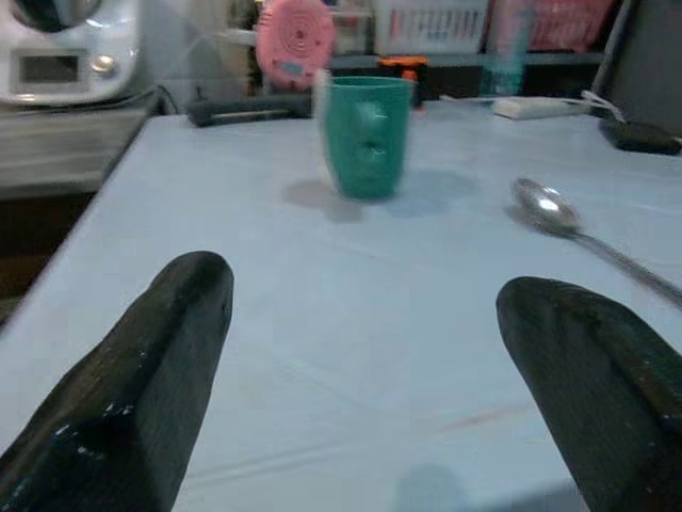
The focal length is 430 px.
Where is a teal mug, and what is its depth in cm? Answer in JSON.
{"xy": [368, 132], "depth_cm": 32.4}
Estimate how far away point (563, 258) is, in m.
0.292
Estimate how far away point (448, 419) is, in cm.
17.3
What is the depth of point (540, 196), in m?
0.334
